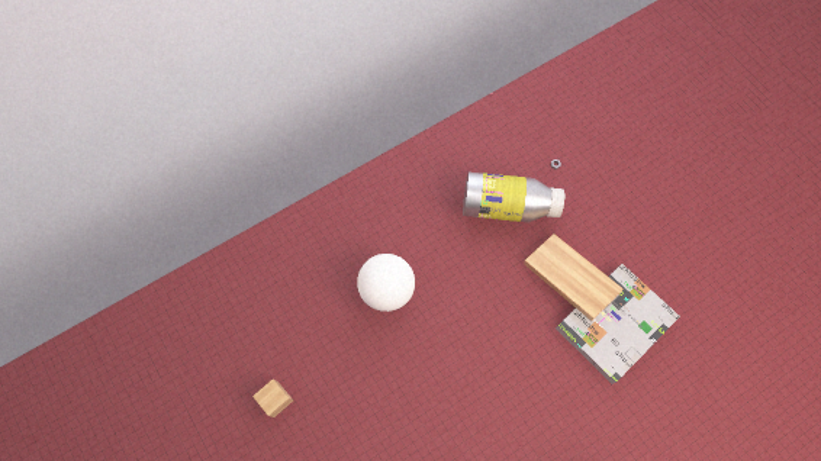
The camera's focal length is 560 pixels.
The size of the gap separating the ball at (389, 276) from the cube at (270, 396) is 11.3 centimeters.
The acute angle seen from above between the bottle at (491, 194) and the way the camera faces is 86 degrees.
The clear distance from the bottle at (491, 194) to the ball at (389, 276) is 8.2 centimeters.
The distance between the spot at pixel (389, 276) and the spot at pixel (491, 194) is 13.6 centimeters.
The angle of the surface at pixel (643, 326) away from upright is 90 degrees.
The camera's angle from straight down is 23 degrees.
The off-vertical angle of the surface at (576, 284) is 80 degrees.
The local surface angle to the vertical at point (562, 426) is 90 degrees.
